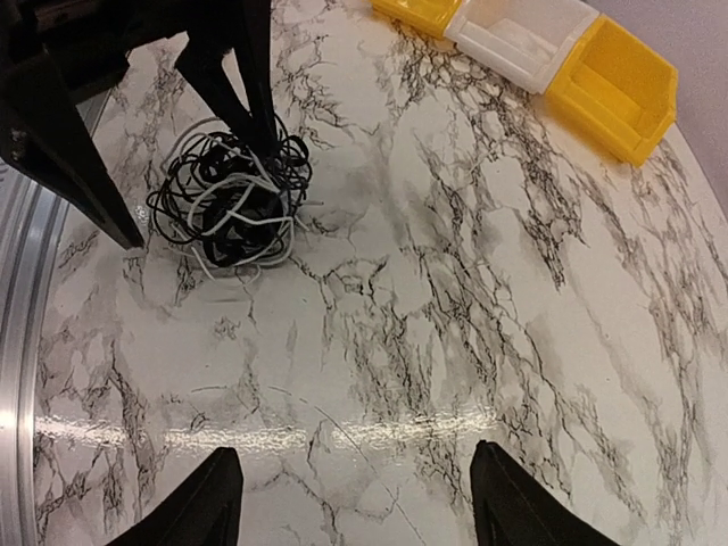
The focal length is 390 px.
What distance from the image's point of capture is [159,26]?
14.5 centimetres

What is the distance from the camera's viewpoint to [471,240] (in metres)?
0.28

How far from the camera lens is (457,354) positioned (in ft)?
0.79

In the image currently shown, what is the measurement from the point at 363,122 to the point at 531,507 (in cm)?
30.8

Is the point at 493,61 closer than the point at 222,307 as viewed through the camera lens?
No

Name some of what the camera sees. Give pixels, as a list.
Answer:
- cables (231, 203)

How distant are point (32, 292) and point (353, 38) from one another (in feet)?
1.28

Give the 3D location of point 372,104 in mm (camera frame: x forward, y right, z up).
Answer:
(327, 16, 147)

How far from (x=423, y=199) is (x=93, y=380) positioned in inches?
10.48

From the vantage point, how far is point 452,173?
0.30m

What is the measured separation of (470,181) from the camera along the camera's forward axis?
300 mm

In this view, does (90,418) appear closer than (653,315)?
Yes

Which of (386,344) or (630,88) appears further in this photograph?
(630,88)

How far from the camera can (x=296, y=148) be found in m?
0.29

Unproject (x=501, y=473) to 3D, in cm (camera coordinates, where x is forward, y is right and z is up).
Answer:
(7.5, 3.3, -4.5)

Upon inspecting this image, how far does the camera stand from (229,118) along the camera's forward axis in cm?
17.7

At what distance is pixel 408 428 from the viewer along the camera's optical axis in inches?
8.65

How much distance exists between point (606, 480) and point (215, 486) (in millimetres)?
268
